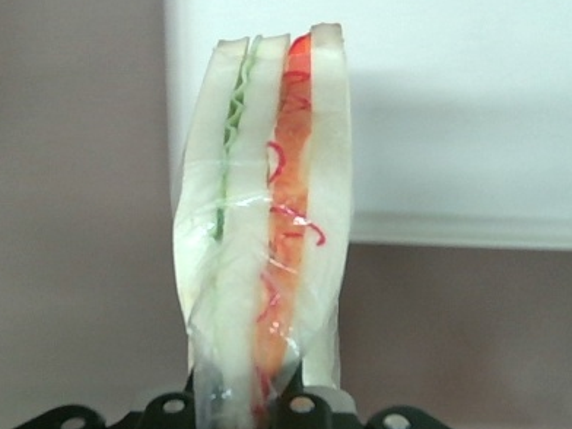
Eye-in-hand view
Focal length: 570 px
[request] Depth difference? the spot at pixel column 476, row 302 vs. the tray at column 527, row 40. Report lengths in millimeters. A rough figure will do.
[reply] 79mm farther.
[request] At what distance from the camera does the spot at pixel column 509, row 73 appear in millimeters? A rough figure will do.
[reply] That's 362mm.
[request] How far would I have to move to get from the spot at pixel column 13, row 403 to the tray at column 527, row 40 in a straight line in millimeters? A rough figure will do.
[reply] I'd say 482mm.
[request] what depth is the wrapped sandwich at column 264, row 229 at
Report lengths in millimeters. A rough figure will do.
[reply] Maybe 142mm.
